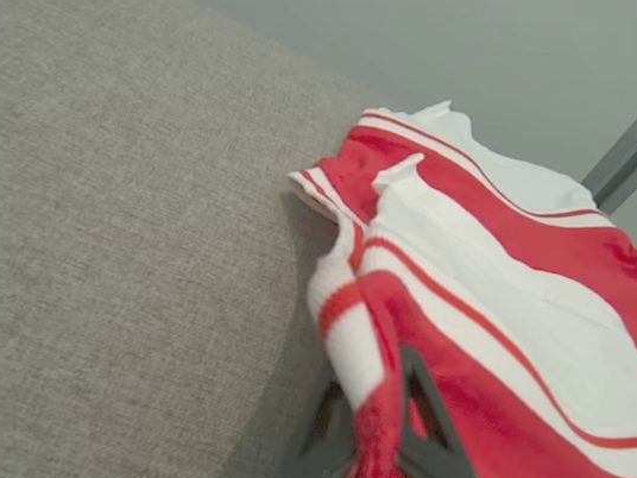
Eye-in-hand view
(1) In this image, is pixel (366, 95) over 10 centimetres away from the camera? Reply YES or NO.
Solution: YES.
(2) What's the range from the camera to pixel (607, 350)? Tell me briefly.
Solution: Roughly 20.5 centimetres from the viewpoint.
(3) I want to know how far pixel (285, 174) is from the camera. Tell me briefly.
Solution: 23.8 centimetres, roughly.
